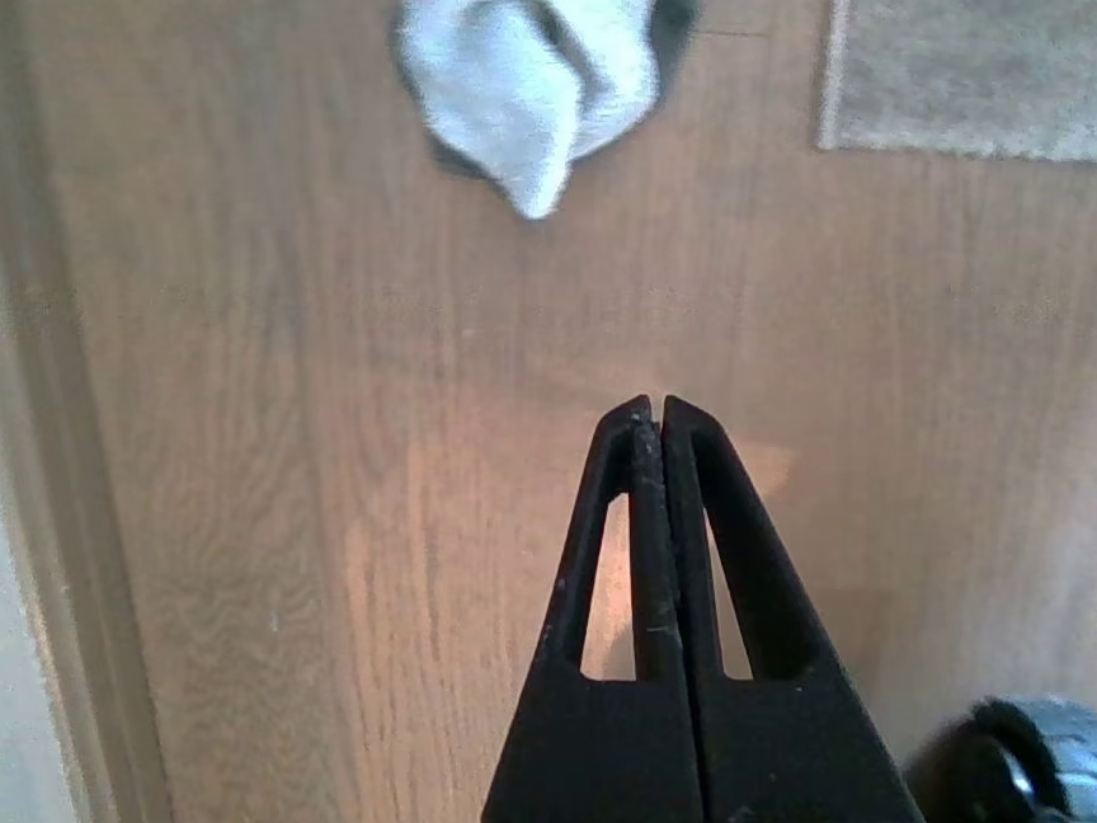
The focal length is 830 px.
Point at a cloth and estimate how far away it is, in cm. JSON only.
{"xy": [533, 88], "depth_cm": 36.3}
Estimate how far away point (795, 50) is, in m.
0.422
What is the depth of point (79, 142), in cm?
41.8
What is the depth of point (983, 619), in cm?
57.0
